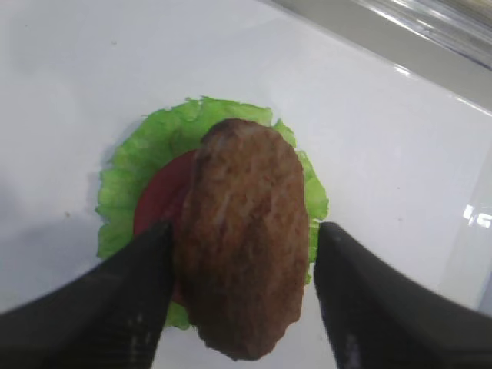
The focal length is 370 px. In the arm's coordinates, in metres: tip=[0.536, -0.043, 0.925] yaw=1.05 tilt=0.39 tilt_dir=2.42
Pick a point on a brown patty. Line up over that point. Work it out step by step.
Brown patty: pixel (244, 231)
Where the gripper would land: (246, 250)
Offset right in the picture ≈ -0.002 m
Offset up in the picture ≈ 0.008 m
Picture right, in the arm's axes = (cos(yaw), sin(yaw)) = (cos(1.05), sin(1.05)) = (0.498, 0.867)
Picture up, in the arm's axes = (-sin(yaw), cos(yaw)) = (-0.867, 0.498)
Move = offset right × picture right + offset up × picture up = -0.002 × (0.498, 0.867) + 0.008 × (-0.867, 0.498) = (-0.008, 0.002) m
Target = tip + move = (0.536, -0.043) + (-0.008, 0.002) = (0.528, -0.041) m
Length of the move = √((-0.008)² + 0.002²) = 0.008 m
Already lined up (within 0.02 m)? 0.008 < 0.02, so yes
